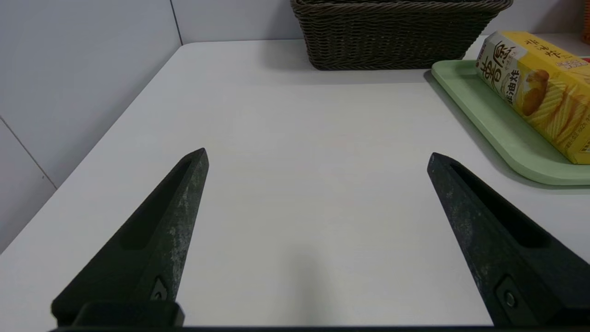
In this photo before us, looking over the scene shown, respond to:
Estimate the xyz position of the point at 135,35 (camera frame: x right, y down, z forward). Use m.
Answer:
(-0.241, -0.200, 0.447)

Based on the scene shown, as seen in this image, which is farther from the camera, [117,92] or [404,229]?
[117,92]

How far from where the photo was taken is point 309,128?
341mm

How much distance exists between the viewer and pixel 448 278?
0.649 feet

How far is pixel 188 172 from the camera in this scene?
105 millimetres

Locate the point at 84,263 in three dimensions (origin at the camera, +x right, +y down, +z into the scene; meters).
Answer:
(-0.154, 0.070, 0.215)

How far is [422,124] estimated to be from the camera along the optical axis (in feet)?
1.117

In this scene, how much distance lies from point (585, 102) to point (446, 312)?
0.233 meters

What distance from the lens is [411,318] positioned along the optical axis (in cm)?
17.9

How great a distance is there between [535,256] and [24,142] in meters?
0.367

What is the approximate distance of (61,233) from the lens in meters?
0.236

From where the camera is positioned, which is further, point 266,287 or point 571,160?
point 571,160

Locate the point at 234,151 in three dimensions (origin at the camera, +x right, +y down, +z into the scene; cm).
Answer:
(-6.3, -1.7, 31.2)

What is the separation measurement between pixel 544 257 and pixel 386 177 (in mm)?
205

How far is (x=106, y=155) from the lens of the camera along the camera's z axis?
31.4 cm

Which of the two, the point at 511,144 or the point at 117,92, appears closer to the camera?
the point at 511,144

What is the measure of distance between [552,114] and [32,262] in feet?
1.544

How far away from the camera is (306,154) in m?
0.304

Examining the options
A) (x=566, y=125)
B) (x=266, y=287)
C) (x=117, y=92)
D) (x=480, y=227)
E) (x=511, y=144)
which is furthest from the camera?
(x=117, y=92)

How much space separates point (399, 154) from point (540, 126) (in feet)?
0.504

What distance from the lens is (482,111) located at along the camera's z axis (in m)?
0.354

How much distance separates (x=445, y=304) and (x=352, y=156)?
156 mm

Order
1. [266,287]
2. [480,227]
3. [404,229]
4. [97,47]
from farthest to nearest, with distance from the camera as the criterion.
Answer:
[97,47] → [404,229] → [266,287] → [480,227]
